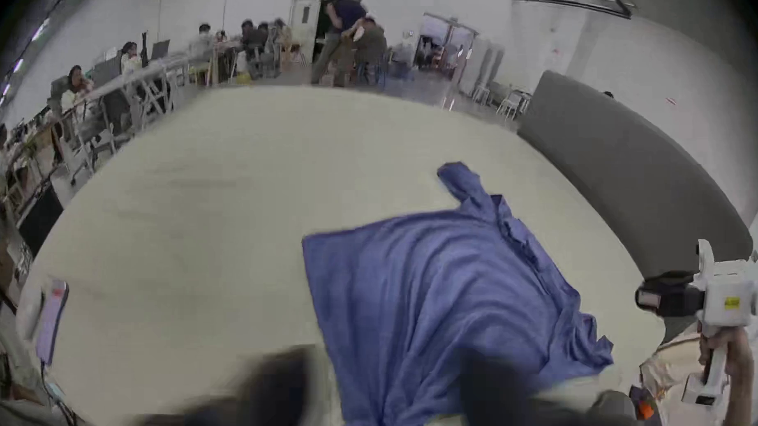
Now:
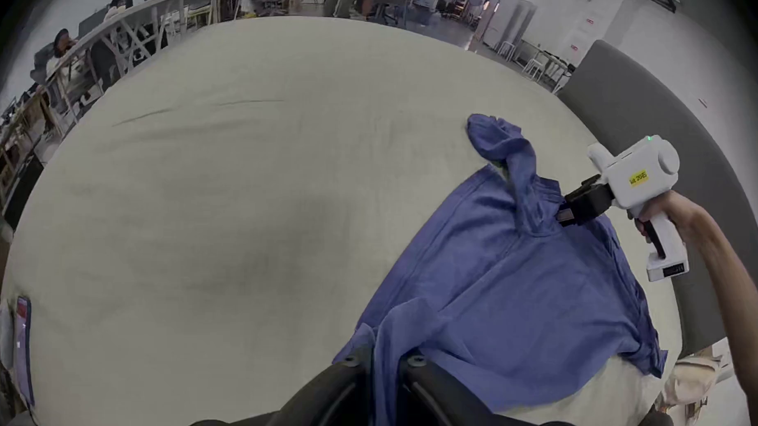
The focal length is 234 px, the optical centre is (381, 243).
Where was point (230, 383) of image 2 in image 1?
[232, 315]
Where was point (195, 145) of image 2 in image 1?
[216, 194]
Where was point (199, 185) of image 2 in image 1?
[221, 217]
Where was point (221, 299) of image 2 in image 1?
[234, 273]
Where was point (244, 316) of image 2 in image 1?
[246, 281]
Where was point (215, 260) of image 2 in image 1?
[231, 255]
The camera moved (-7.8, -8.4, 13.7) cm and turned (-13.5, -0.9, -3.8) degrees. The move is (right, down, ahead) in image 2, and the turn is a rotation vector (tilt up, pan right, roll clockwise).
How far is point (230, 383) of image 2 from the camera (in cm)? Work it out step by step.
In image 1: (232, 315)
Lens distortion: too large to triangulate
Estimated depth: about 12.8 cm
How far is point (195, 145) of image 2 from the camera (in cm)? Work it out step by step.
In image 1: (216, 194)
Lens distortion: too large to triangulate
Estimated depth: about 21.7 cm
